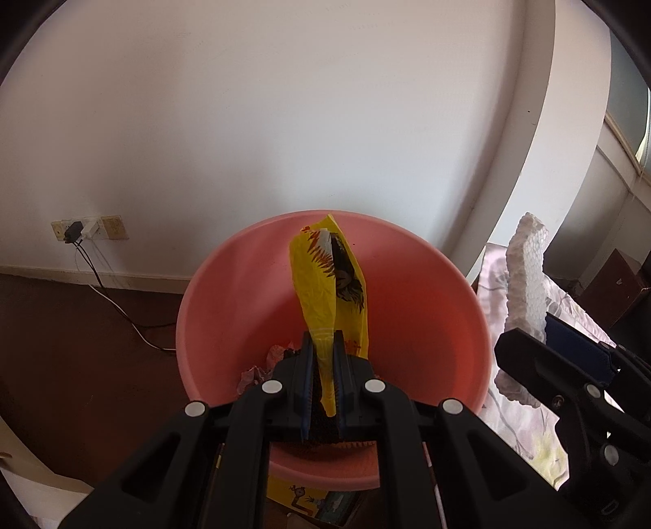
Range to the spot at pixel <343, 398>?
A) 2 cm B) 8 cm C) 4 cm
B)
Depth reading at the spot at pixel <111, 269>?
A) 136 cm B) 68 cm
B)
which is nearer, the spot at pixel <260, 336> or the spot at pixel <163, 230>
A) the spot at pixel <260, 336> B) the spot at pixel <163, 230>
A)
Tell me the distance from the camera to the spot at pixel <462, 396>.
A) 14 cm B) 26 cm
A)
What's the depth to the spot at pixel <403, 135>?
A) 13 cm B) 24 cm C) 45 cm D) 84 cm
C)
What is the Euclidean distance between the spot at pixel <403, 135> and the spot at pixel <343, 398>?
A) 28 cm B) 53 cm
B)
